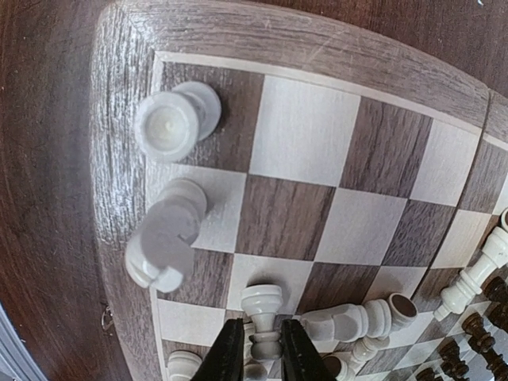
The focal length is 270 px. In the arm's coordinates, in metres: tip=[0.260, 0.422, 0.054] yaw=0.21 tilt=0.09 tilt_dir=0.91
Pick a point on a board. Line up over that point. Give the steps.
Board: pixel (317, 48)
Spot straight below the gripper: (262, 332)
Offset right in the picture ≈ 0.018 m
Offset up in the picture ≈ 0.097 m
Picture right, in the arm's axes = (cos(yaw), sin(yaw)) = (cos(0.21), sin(0.21)) = (0.978, 0.208)
Picture up, in the arm's axes = (-sin(yaw), cos(yaw)) = (-0.208, 0.978)
Move = offset right × picture right + offset up × picture up = 0.018 × (0.978, 0.208) + 0.097 × (-0.208, 0.978) = (-0.003, 0.099) m
Goal = tip + move = (0.260, 0.422) + (-0.003, 0.099) = (0.257, 0.521) m
Distance to move = √((-0.003)² + 0.099²) = 0.099 m
Lined up to begin with (within 0.02 m)? 0.099 ≥ 0.02, so no
